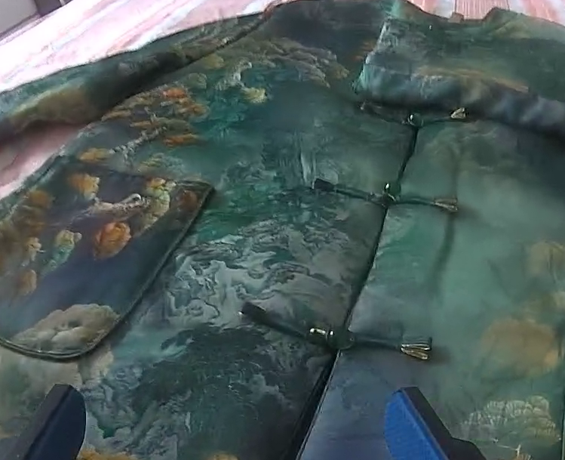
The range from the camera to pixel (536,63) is 0.33 m.
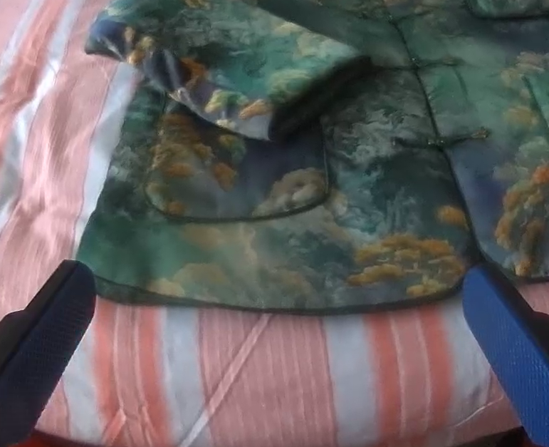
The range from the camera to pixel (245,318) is 0.29 m.
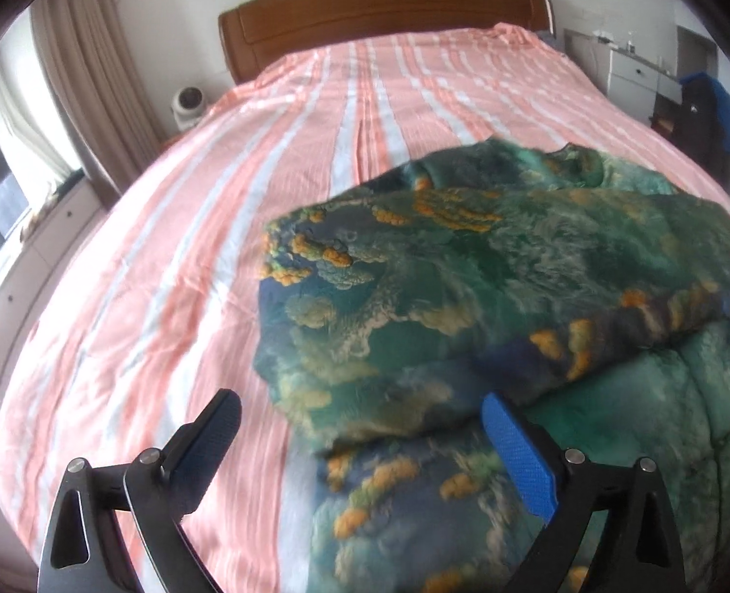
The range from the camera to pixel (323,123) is 0.54 m.
